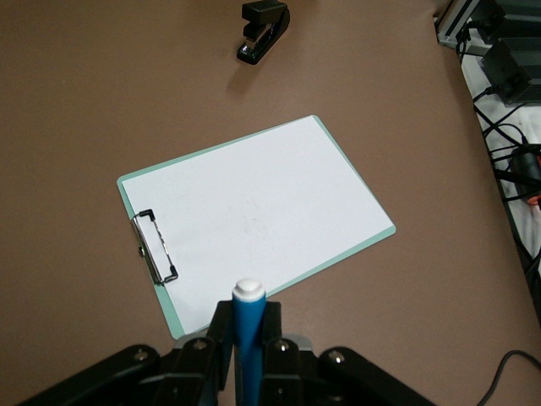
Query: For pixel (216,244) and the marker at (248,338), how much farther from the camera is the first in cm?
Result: 24.8
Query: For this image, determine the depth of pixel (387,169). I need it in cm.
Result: 48.8
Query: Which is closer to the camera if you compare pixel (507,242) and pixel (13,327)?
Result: pixel (13,327)
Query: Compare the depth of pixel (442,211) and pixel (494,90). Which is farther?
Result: pixel (494,90)
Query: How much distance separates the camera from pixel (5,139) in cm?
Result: 43.2
